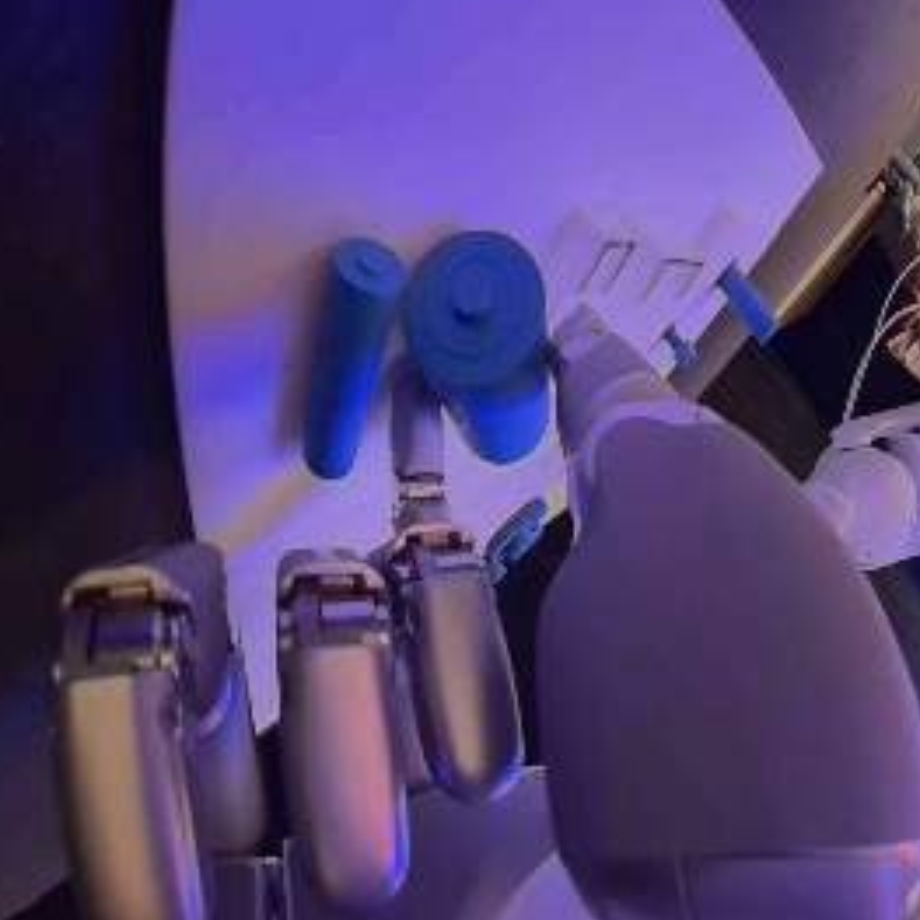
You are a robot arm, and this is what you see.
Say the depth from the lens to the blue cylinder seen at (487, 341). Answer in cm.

Looks like 10.8 cm.

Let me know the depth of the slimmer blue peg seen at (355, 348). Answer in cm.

I'd say 8.7 cm.

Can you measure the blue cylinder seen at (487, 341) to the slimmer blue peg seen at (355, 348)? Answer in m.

I'd say 0.033 m.

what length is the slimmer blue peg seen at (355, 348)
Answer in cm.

Around 4.9 cm long.

